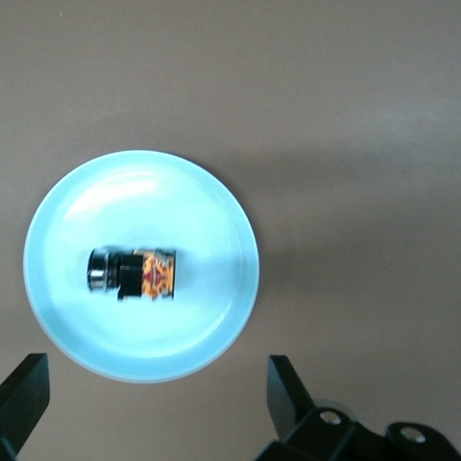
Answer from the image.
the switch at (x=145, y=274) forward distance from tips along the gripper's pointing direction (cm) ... 12.1
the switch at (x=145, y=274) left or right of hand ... left
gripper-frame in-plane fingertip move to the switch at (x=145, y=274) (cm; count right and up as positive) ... -1.7, 2.2
